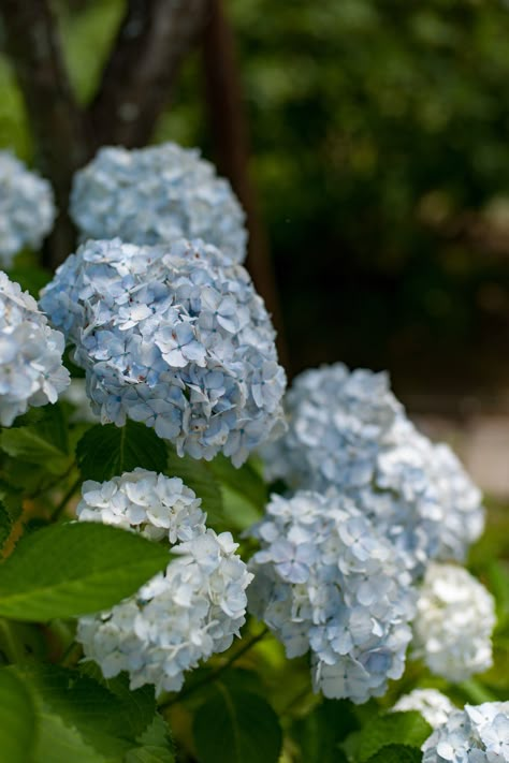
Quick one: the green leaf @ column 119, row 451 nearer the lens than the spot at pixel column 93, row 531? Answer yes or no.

No

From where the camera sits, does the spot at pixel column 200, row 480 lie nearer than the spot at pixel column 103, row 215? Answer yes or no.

Yes

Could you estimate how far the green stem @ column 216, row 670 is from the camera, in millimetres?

1219

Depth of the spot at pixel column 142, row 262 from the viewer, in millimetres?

1083

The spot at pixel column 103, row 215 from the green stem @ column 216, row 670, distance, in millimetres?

414

